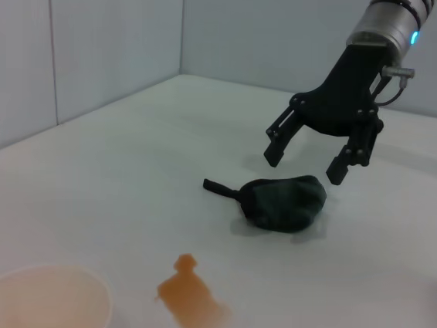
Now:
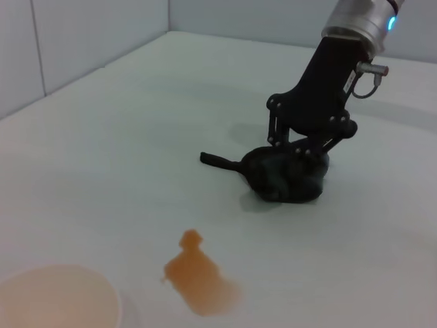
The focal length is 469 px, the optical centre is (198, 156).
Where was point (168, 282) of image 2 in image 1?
[161, 301]
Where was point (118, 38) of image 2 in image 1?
[131, 76]
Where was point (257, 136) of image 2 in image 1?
[257, 172]
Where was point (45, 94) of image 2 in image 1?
[58, 123]
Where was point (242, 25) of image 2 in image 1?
[250, 69]
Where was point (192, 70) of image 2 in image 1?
[199, 108]
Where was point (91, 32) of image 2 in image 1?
[106, 68]
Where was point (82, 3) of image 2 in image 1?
[99, 41]
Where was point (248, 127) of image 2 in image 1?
[249, 163]
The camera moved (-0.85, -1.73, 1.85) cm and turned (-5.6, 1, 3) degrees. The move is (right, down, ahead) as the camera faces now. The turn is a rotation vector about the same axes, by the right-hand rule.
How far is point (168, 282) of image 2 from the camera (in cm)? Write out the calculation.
Match in image 1: (161, 301)
Lens distortion: small
With the camera's turn undone = (161, 301) rotated by (5.6, -1, -3) degrees = (160, 254)
Parallax in y = 254 - 282 = -28 px
Pixels from centre = 254 - 156 = 98 px
Depth = (focal length * move down - pixels from centre * move ahead) / parallax = (469 * (-1.73) - 98 * 1.85) / (-28) = (-811.37 - 181.3) / (-28) = -992.67 / (-28) = 35.5 cm
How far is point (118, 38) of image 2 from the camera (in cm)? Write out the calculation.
Match in image 1: (131, 76)
Lens distortion: small
With the camera's turn undone = (131, 76) rotated by (5.6, -1, -3) degrees = (116, 32)
Parallax in y = 32 - 38 = -6 px, too small to triangulate
Depth ~ 77.7 cm
